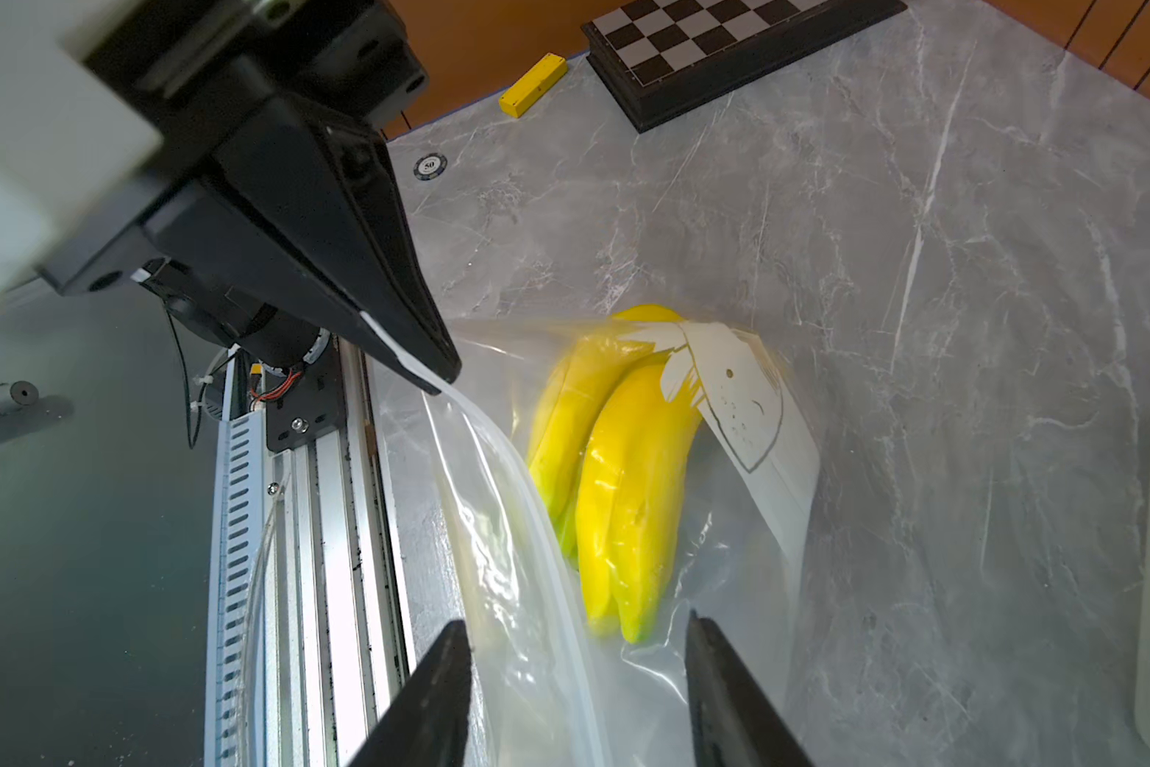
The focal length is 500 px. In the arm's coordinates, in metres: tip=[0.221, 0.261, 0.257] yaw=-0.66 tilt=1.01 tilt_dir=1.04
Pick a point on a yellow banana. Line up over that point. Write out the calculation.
Yellow banana: pixel (641, 439)
Spot straight below the gripper: (658, 671)
Error right in the picture ≈ 0.004 m
Error up in the picture ≈ 0.091 m
Picture right, in the arm's axes = (cos(yaw), sin(yaw)) = (cos(-0.66), sin(-0.66)) = (0.790, -0.613)
Picture up, in the arm's axes = (-sin(yaw), cos(yaw)) = (0.613, 0.790)
Move = error right × picture right + error up × picture up = 0.004 × (0.790, -0.613) + 0.091 × (0.613, 0.790) = (0.059, 0.069) m
Target = tip + move = (0.221, 0.261) + (0.059, 0.069) = (0.280, 0.330) m
Distance to move = √(0.059² + 0.069²) = 0.091 m
Lined up before the move (within 0.02 m)? 0.091 ≥ 0.02, so no
